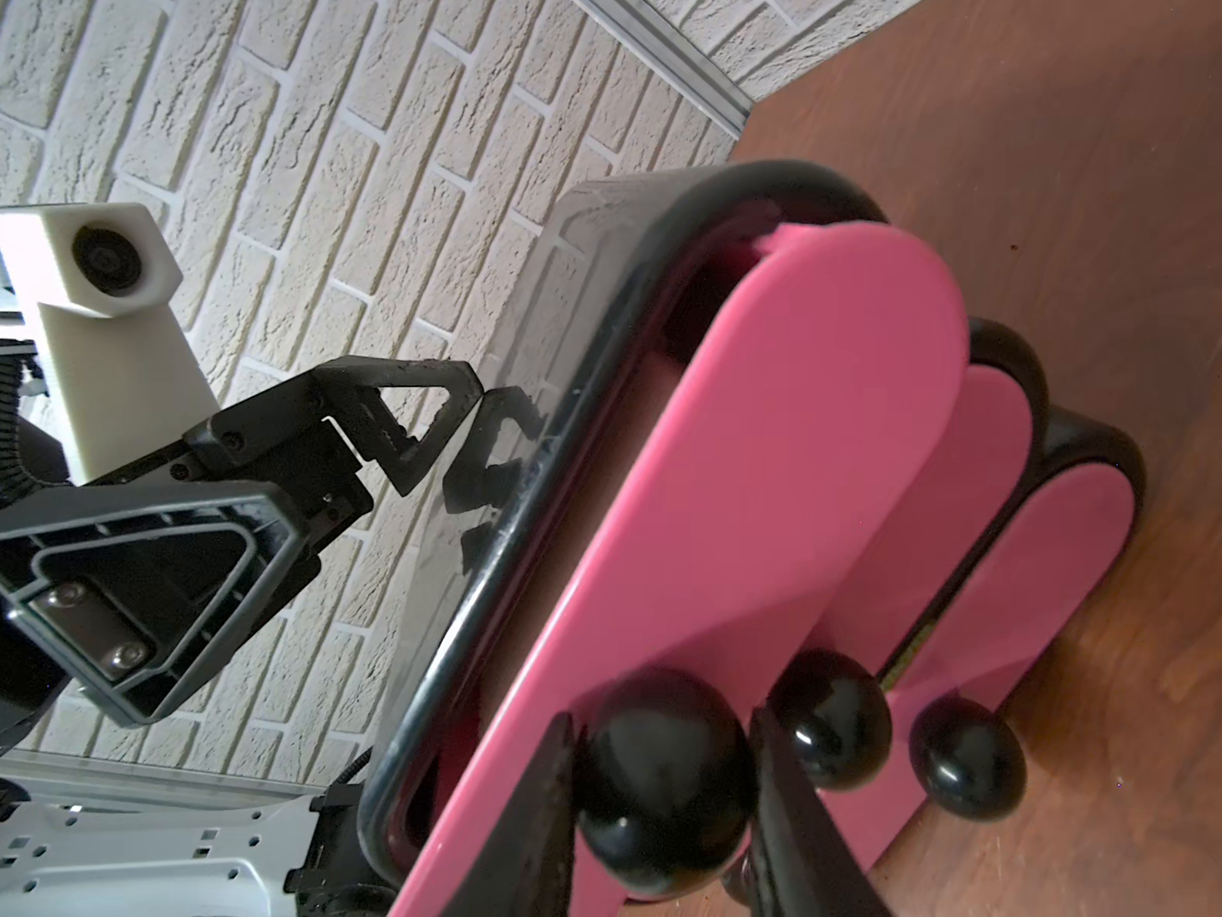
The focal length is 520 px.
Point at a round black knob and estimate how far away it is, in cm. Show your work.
Pixel: (964, 745)
Edges: (930, 797), (1005, 723)
Apparent span = √((1005 − 930)² + (797 − 723)²) = 105 px
True span ≈ 2.9 cm
Distance = focal length × true span ÷ apparent span = 520 × 2.9 ÷ 105 = 14.4 cm
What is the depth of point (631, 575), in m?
0.090
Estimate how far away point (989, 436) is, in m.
0.120
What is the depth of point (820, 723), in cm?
12.0
